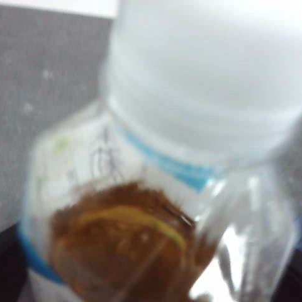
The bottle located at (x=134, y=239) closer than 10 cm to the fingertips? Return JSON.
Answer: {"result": true}
